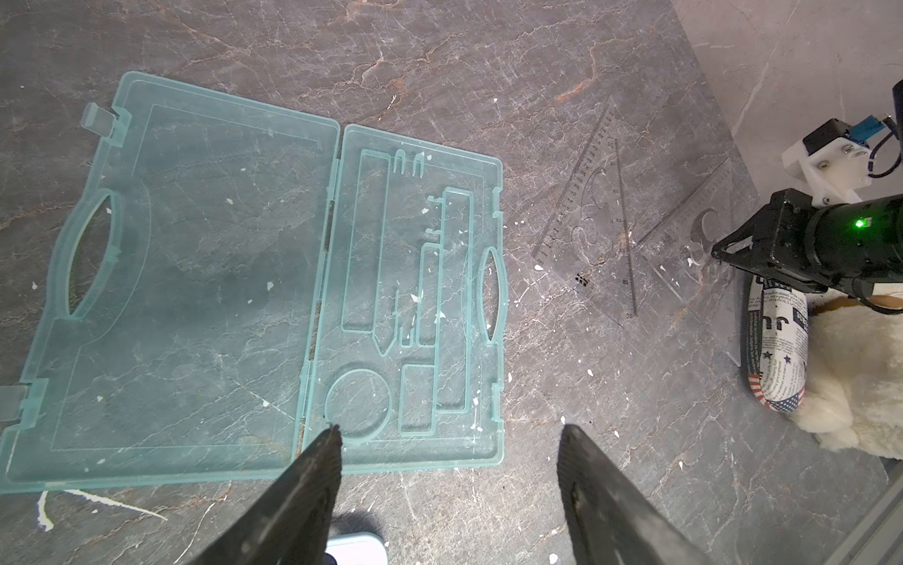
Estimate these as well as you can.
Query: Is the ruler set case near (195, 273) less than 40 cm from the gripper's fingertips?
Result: yes
